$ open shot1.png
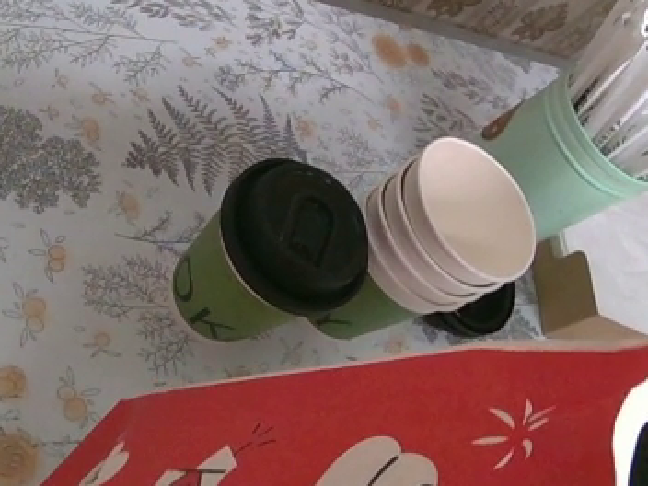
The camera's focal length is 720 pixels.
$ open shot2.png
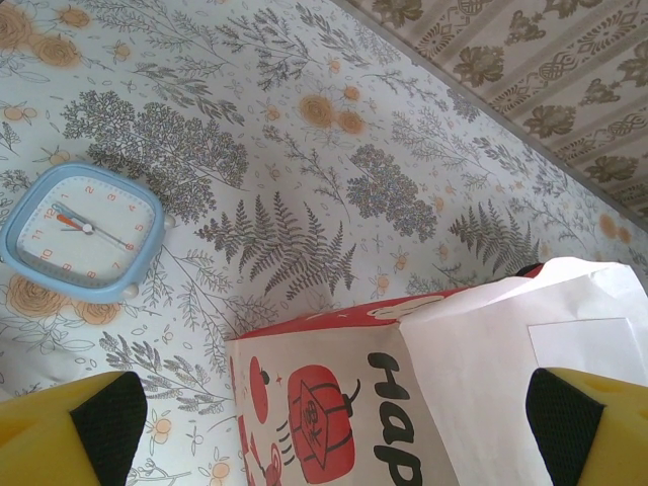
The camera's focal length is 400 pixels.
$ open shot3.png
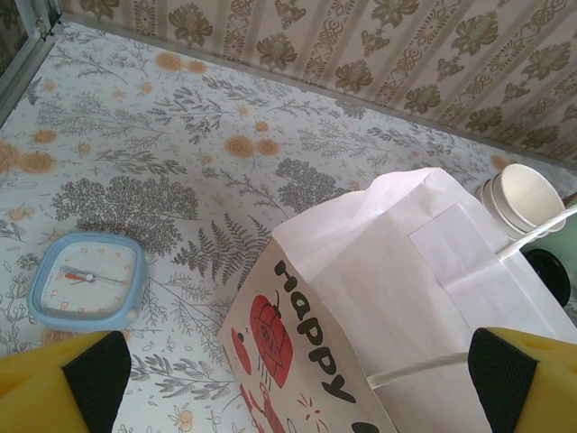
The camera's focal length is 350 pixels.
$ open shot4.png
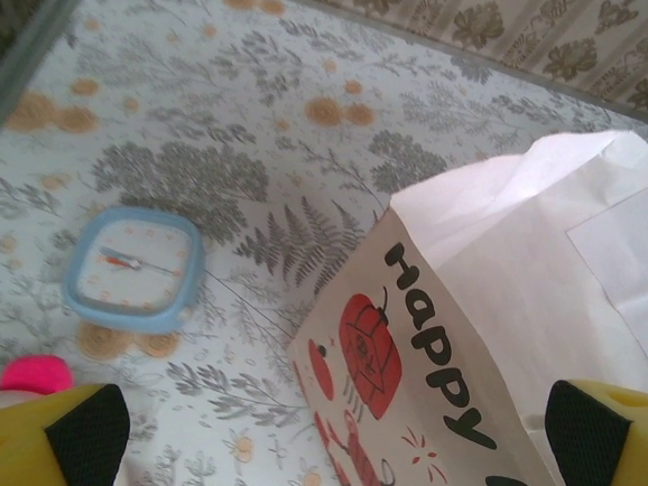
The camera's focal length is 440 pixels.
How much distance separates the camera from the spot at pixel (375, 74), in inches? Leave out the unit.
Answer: 20.4
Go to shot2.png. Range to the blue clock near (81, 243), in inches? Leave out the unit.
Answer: 10.9
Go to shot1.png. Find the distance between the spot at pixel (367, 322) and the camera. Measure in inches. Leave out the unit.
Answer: 18.4
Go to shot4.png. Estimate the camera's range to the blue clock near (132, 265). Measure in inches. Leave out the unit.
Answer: 12.8
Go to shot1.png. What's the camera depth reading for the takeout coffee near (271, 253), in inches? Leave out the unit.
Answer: 14.0
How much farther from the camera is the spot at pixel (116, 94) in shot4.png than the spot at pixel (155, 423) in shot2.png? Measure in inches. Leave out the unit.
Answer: 4.8
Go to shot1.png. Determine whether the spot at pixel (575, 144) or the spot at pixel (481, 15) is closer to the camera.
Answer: spot at pixel (575, 144)
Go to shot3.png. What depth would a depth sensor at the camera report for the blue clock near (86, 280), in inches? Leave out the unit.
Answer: 12.9
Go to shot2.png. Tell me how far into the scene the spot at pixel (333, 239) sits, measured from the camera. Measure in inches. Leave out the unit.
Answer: 15.9
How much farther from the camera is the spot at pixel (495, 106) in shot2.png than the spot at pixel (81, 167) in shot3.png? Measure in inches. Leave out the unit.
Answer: 6.9
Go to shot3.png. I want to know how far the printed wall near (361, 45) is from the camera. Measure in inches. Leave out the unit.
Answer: 22.3
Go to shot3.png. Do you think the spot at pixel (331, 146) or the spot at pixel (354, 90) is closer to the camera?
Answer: spot at pixel (331, 146)
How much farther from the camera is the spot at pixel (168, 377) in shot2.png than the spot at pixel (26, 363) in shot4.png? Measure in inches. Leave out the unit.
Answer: 2.1
